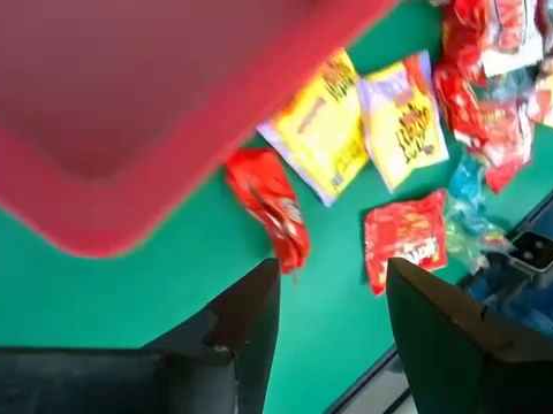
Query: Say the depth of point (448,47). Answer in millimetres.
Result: 262 mm
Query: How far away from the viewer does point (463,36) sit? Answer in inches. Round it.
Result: 10 in
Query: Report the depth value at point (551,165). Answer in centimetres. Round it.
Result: 39 cm
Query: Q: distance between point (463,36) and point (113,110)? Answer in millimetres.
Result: 233 mm
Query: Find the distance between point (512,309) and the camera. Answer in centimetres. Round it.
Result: 55 cm
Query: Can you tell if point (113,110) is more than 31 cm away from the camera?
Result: no
